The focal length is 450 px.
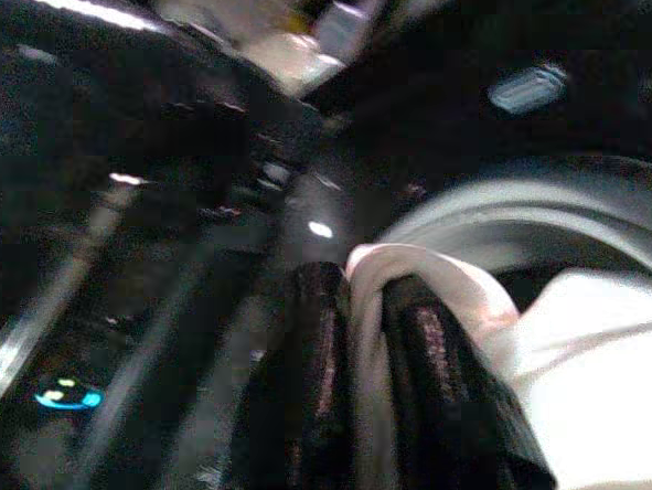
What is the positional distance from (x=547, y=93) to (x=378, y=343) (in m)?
0.252

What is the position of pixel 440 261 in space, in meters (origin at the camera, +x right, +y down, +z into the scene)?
(0.025, 0.003, 0.097)

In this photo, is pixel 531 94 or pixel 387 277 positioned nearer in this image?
pixel 387 277

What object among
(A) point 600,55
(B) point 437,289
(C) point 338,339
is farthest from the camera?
(A) point 600,55

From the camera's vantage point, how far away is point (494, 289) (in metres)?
0.106

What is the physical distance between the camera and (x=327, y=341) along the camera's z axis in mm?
66

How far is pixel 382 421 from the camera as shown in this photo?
6.6 centimetres

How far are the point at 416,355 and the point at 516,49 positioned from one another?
26.0cm

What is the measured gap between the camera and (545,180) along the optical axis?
310 millimetres

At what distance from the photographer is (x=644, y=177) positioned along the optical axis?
10.17 inches

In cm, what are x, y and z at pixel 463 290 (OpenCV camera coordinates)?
(3.0, 1.0, 9.8)

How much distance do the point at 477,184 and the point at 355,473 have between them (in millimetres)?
323

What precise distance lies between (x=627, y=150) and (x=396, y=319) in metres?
0.254

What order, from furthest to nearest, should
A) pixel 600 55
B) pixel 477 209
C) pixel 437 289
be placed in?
pixel 477 209 → pixel 600 55 → pixel 437 289

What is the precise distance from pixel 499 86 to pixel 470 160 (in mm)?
65

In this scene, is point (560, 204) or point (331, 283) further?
point (560, 204)

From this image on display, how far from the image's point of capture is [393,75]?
13.13 inches

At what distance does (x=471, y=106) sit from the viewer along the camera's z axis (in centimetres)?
30.9

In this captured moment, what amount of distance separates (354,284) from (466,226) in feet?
1.029

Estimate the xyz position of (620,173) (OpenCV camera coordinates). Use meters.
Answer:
(0.178, -0.043, 0.270)

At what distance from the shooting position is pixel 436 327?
6.9 cm

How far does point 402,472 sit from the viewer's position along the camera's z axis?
60mm

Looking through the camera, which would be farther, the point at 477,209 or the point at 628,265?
the point at 477,209
